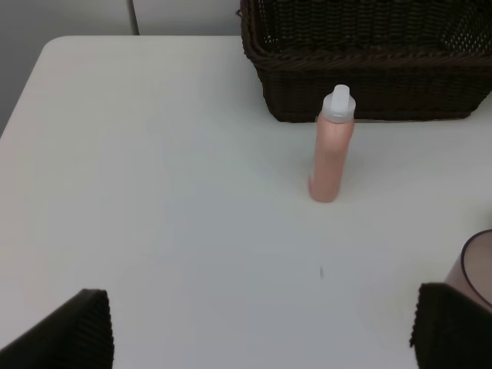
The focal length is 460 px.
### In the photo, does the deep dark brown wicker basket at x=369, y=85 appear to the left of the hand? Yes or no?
no

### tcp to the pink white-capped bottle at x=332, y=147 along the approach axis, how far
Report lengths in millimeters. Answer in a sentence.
Looking down the gripper's axis, the fingertips are behind the pink white-capped bottle at x=332, y=147 by 286 mm.

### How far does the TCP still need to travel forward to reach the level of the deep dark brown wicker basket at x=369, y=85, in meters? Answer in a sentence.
Ignoring sideways offset, the deep dark brown wicker basket at x=369, y=85 is ahead of the fingertips along the gripper's axis by 0.390 m.

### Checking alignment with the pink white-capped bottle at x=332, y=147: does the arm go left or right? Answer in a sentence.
With respect to the fingers, the pink white-capped bottle at x=332, y=147 is located on the right.

